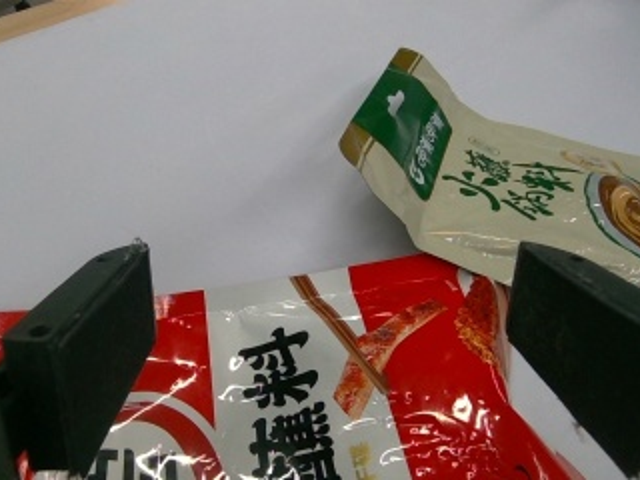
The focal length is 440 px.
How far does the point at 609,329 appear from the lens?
0.239ft

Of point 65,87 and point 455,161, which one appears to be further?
point 65,87

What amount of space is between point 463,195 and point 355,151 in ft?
0.207

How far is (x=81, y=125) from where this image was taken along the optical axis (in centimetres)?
24.2

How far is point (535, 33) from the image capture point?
325mm

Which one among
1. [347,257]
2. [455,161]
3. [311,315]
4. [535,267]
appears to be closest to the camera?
[535,267]

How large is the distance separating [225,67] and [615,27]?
0.286 m

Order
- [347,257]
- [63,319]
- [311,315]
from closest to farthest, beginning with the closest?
[63,319] → [311,315] → [347,257]

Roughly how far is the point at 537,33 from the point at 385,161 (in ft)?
0.753

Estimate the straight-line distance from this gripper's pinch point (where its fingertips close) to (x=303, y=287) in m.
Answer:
0.061

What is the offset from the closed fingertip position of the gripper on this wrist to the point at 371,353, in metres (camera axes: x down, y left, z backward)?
(0.031, -0.017, -0.036)

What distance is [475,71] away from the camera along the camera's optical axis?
0.955ft

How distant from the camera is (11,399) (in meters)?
0.059

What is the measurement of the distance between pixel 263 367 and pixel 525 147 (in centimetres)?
18.0

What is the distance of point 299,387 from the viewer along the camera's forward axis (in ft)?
0.491

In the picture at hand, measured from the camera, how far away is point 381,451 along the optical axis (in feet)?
0.441

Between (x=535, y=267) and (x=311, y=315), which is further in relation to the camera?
(x=311, y=315)

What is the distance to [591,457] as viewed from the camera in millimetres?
153

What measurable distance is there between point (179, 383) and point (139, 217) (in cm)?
9.0

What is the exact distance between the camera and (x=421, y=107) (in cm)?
22.2

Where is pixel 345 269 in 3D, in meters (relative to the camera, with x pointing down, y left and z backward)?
(0.012, -0.010, -0.177)

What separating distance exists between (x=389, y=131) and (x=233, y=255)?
8.7 centimetres

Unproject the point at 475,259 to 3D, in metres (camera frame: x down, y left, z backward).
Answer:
(0.008, -0.061, -0.176)

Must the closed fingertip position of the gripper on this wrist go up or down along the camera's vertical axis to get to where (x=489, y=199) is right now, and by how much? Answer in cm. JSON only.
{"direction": "up", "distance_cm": 2.6}

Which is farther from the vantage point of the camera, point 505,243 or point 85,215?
point 85,215

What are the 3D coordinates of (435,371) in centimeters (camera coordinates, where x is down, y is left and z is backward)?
(4.2, -3.7, -14.2)

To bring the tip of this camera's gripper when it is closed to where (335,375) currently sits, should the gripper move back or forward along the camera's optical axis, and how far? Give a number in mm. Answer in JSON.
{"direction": "forward", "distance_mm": 35}
